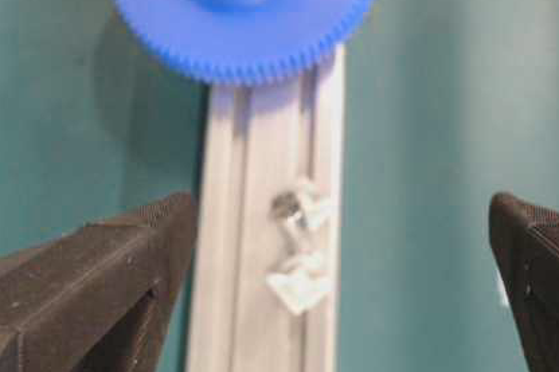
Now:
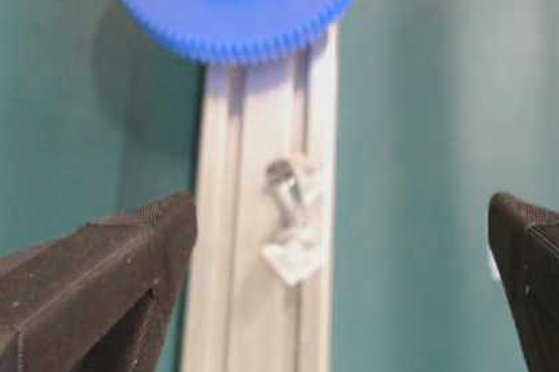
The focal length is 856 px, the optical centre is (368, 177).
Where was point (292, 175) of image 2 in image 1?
[298, 207]
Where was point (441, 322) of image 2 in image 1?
[449, 352]
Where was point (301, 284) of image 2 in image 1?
[307, 314]
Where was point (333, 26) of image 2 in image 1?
[341, 46]
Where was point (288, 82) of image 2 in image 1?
[294, 104]
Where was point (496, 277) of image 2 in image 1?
[505, 305]
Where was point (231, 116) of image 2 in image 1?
[236, 137]
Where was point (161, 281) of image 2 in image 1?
on the gripper
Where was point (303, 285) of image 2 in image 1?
[308, 315]
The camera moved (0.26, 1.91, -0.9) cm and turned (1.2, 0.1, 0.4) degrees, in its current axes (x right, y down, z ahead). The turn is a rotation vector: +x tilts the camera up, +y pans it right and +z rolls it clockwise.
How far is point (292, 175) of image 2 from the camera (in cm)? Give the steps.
Same point in image 1: (298, 207)
Lens distortion: small
Without the rotation = (298, 207) rotated by (-1.2, -0.1, -0.4) degrees = (297, 225)
Parallax in y = 225 - 175 = 50 px
Pixels from centre = 225 - 177 = 48 px
Depth = (focal length * move down - pixels from centre * move ahead) / parallax = (856 * 1.91 - 48 * (-0.9)) / 50 = (1634.96 - (-43.2)) / 50 = 1678.16 / 50 = 33.6 cm
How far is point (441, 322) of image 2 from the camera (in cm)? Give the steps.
Same point in image 1: (449, 352)
Lens distortion: small
Without the rotation = (449, 352) rotated by (-1.2, -0.1, -0.4) degrees = (449, 370)
Parallax in y = 370 - 322 = 48 px
Pixels from centre = 370 - 177 = 193 px
Depth = (focal length * move down - pixels from centre * move ahead) / parallax = (856 * 1.91 - 193 * (-0.9)) / 48 = (1634.96 - (-173.7)) / 48 = 1808.66 / 48 = 37.7 cm
